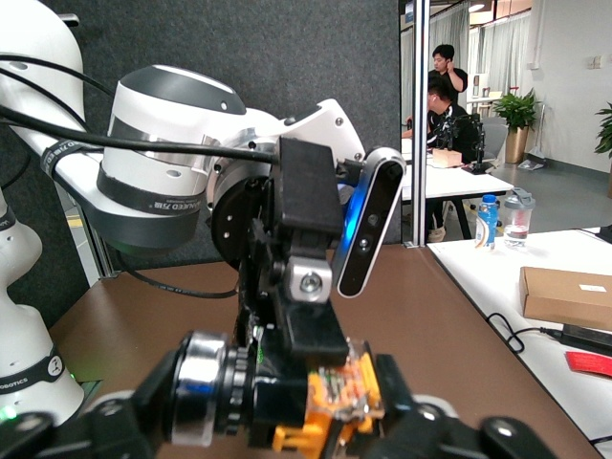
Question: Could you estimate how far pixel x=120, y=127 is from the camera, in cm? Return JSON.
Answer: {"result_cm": 23.4}

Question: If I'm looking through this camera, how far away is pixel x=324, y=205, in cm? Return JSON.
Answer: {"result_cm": 16.2}

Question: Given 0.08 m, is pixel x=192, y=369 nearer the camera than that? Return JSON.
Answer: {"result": false}

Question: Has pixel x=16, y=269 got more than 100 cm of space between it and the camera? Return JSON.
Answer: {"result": false}

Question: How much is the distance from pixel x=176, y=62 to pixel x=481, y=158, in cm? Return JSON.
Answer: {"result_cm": 193.0}

